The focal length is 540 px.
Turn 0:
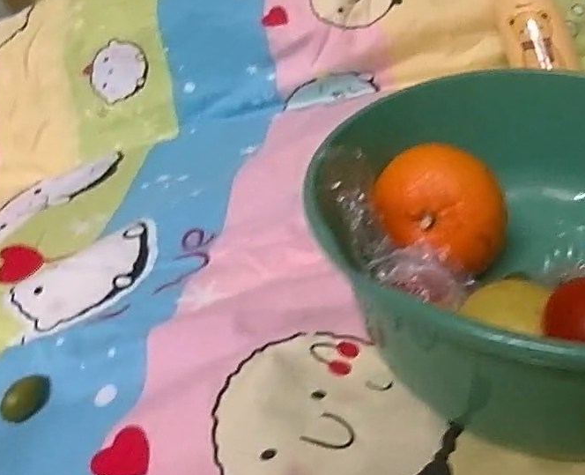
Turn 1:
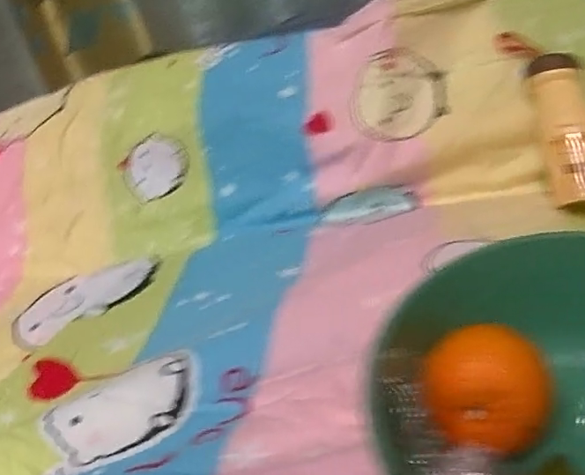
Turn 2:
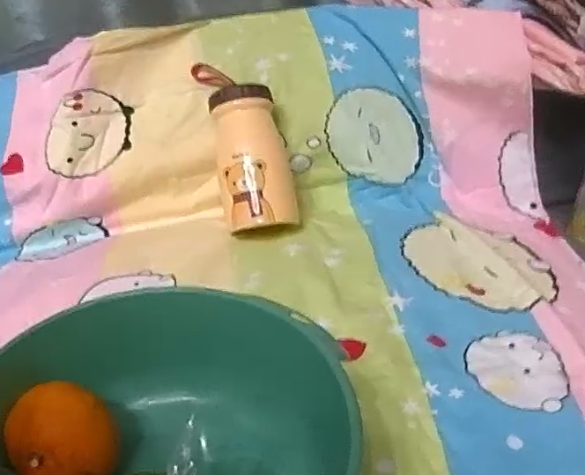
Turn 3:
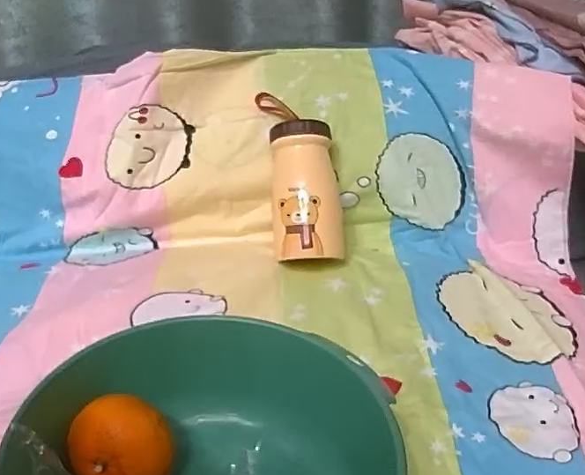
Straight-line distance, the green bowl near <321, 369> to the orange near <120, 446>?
about 4.9 inches
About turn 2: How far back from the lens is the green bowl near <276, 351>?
about 11.3 inches
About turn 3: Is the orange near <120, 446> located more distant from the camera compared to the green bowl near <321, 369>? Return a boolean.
false
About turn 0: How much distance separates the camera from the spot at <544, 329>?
about 5.8 inches
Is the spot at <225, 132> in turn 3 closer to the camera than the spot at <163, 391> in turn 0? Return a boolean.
false
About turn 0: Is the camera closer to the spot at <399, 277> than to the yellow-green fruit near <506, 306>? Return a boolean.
false
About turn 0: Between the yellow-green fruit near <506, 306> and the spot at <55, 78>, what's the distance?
about 23.8 inches
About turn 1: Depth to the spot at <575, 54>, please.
about 19.4 inches
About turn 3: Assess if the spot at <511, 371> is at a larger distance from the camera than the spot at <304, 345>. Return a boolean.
true
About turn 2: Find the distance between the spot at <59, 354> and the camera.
about 11.3 inches
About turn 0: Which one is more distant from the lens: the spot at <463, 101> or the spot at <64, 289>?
the spot at <64, 289>
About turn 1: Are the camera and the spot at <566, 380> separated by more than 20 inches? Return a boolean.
false
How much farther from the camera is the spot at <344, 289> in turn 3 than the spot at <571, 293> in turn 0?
14.6 inches
